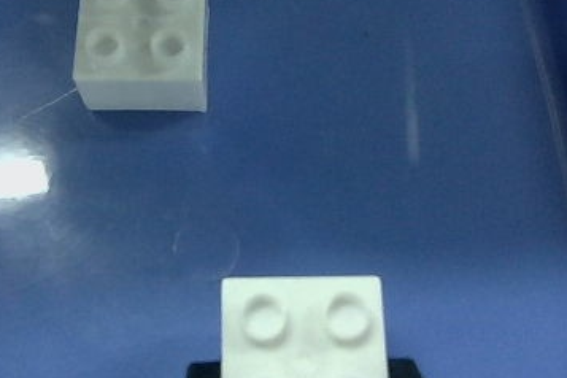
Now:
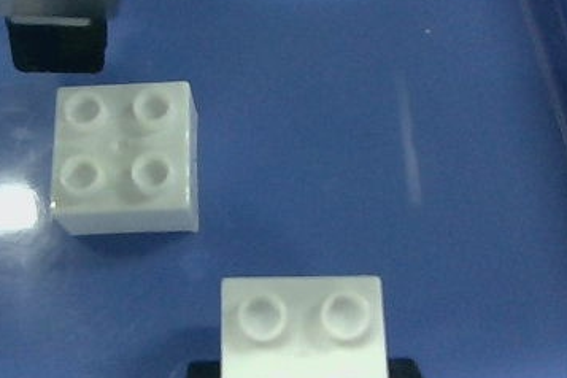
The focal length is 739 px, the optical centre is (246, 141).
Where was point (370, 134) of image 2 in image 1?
[367, 35]
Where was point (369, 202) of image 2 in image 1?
[363, 94]
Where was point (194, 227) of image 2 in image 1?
[202, 108]
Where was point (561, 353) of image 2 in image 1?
[531, 230]
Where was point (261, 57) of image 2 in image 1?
out of view
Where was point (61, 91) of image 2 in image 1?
out of view
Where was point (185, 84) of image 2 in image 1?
out of view
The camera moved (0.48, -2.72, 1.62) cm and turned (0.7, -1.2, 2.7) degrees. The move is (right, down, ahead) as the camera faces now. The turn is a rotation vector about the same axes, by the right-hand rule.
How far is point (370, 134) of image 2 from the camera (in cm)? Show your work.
In image 1: (367, 35)
Lens distortion: small
Corrected for the turn = (367, 35) rotated by (-0.7, 1.2, -2.7) degrees = (378, 38)
Shift in y = 38 - 134 = -96 px
Pixels from centre = 38 - 141 = -103 px
Depth = (focal length · move down - pixels from centre · move ahead) / shift = (739 · (-2.72) - (-103) · 1.62) / (-96) = (-2010.08 - (-166.86)) / (-96) = -1843.22 / (-96) = 19.2 cm
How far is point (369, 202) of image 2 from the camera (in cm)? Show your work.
In image 1: (363, 94)
Lens distortion: small
Corrected for the turn = (363, 94) rotated by (-0.7, 1.2, -2.7) degrees = (377, 97)
Shift in y = 97 - 202 = -105 px
Pixels from centre = 97 - 141 = -44 px
Depth = (focal length · move down - pixels from centre · move ahead) / shift = (739 · (-2.72) - (-44) · 1.62) / (-105) = (-2010.08 - (-71.28)) / (-105) = -1938.8 / (-105) = 18.5 cm
